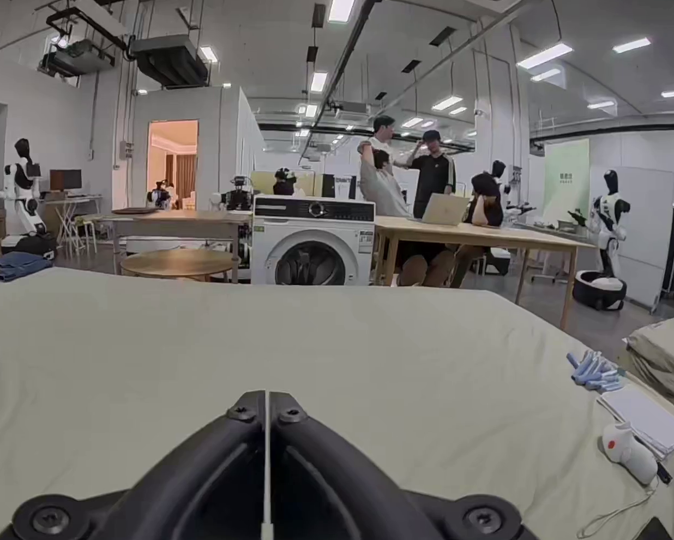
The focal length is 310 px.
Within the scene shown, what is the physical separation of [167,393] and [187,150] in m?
6.924

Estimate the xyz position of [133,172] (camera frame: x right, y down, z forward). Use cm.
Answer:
(-419.5, -207.9, 529.7)

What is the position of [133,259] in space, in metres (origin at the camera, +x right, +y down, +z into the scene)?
(-1.257, -0.061, 1.645)

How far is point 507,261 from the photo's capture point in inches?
157.54

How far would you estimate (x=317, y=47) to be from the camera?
7.145m

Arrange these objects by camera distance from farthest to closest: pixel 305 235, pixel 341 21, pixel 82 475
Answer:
pixel 341 21, pixel 305 235, pixel 82 475

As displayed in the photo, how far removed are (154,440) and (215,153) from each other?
637.5 cm

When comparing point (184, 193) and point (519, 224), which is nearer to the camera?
point (519, 224)

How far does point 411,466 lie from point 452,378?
0.776 ft

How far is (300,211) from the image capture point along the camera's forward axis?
1.412 metres

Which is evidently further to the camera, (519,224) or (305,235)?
(519,224)

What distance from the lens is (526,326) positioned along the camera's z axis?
2.656 feet

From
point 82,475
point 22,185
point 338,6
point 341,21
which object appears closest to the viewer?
point 82,475

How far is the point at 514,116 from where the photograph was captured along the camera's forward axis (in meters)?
5.651

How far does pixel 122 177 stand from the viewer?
16.408 ft

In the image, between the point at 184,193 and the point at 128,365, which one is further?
the point at 184,193

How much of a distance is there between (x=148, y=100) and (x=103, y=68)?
1.261 metres

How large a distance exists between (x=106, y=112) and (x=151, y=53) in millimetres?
1603

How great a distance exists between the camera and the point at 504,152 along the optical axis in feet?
19.142

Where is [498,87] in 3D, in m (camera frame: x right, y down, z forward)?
(3.727, -3.798, 5.518)

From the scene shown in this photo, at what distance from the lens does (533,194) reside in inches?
230.56

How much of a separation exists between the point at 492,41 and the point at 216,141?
21.513 feet

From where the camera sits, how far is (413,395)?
1.553ft
